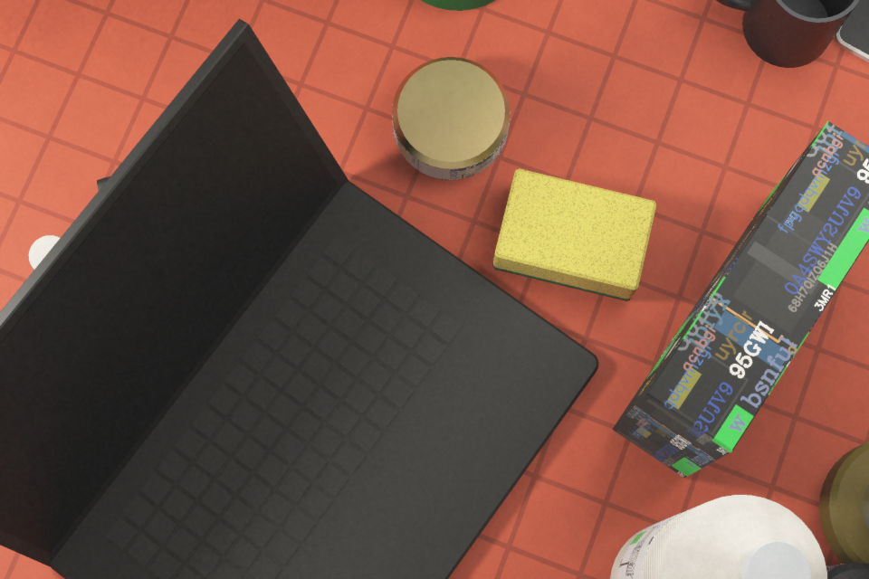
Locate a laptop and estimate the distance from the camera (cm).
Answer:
(262, 365), 101.9 cm

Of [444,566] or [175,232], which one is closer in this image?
[175,232]

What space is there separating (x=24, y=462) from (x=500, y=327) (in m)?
0.34

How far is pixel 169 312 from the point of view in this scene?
3.122ft

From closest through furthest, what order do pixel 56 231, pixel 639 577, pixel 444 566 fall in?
pixel 639 577, pixel 444 566, pixel 56 231

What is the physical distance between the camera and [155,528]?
0.99 m

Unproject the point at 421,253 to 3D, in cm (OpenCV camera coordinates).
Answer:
(-0.9, -2.6, 103.8)

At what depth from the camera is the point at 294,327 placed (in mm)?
1026

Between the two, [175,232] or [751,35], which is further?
[751,35]

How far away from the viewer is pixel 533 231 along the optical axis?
1.01 m

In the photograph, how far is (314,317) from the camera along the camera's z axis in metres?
1.03

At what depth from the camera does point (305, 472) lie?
1003mm

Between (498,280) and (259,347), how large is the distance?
17.8 centimetres

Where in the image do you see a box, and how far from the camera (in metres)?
[756, 309], 0.870 metres

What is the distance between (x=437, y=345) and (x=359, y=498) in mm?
120

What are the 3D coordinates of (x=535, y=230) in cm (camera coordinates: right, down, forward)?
(7.0, -4.1, 101.4)

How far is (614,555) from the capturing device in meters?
1.00

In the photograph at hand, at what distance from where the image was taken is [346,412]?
1.01 meters

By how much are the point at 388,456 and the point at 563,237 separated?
0.639ft
